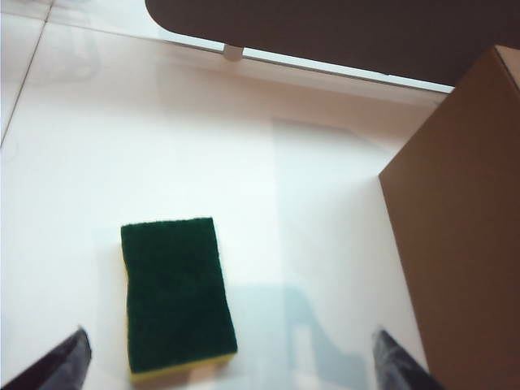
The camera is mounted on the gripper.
How far away is the cardboard box at 463,244 from the hand's fingertips?
[A] 24.2cm
[B] 50.6cm
-> A
